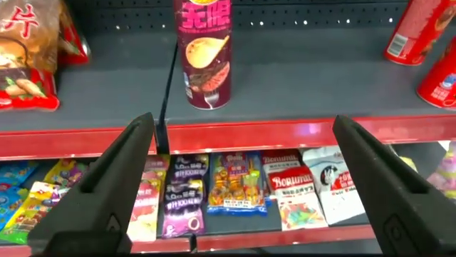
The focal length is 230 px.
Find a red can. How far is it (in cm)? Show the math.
Location: (428, 15)
Edges: (401, 19), (437, 37)
Size in pixels = sqrt((437 - 401)^2 + (37 - 19)^2) = 40 px
Real size ≈ 6.2 cm
Depth = focal length * real size / size in pixels = 230 * 6.2 / 40 = 35.6 cm
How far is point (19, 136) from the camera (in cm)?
30.8
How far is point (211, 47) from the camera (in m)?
0.261
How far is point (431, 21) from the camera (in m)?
0.358
